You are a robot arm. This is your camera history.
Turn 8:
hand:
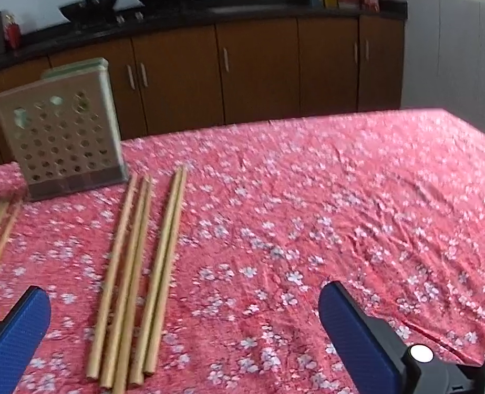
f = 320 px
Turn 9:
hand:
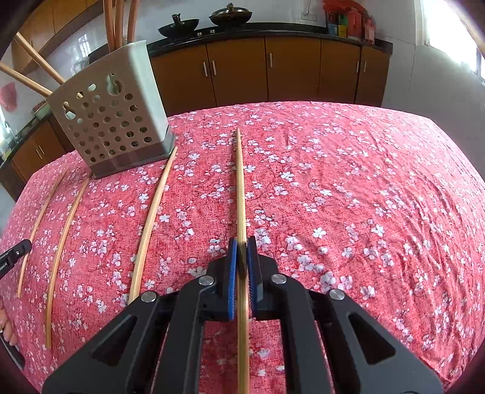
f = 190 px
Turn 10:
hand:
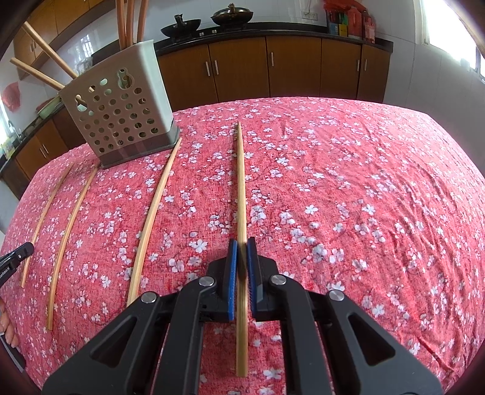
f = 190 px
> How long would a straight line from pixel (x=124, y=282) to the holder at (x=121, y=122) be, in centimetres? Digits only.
18.1
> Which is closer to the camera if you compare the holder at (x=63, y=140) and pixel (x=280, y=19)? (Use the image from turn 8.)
holder at (x=63, y=140)
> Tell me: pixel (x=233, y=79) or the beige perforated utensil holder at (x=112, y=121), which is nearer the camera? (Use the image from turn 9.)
beige perforated utensil holder at (x=112, y=121)
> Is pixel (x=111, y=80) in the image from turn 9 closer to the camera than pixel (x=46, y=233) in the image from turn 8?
yep
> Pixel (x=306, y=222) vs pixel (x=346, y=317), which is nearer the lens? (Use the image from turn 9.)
pixel (x=346, y=317)
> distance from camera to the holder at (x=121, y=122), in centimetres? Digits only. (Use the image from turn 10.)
18.1
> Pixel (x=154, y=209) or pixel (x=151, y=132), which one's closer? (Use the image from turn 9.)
pixel (x=154, y=209)
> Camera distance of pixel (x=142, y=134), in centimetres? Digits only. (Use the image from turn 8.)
147.0
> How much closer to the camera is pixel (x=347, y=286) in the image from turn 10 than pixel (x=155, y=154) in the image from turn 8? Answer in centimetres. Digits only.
33.0
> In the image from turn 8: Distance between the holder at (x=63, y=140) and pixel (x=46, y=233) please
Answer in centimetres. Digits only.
10.6
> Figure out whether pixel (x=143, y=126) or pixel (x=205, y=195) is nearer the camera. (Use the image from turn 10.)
pixel (x=205, y=195)
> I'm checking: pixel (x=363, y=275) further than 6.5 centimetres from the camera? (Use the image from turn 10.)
yep
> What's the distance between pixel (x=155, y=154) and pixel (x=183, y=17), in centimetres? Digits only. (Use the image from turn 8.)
113.7
